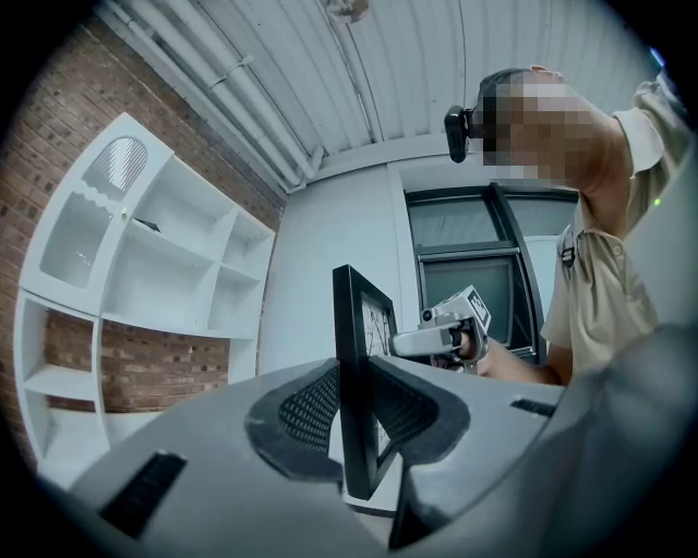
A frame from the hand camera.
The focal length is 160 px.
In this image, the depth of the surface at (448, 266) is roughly 49 in.
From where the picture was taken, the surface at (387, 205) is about 47 in away.
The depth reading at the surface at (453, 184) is 53 in.
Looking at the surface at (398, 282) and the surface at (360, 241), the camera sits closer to the surface at (398, 282).
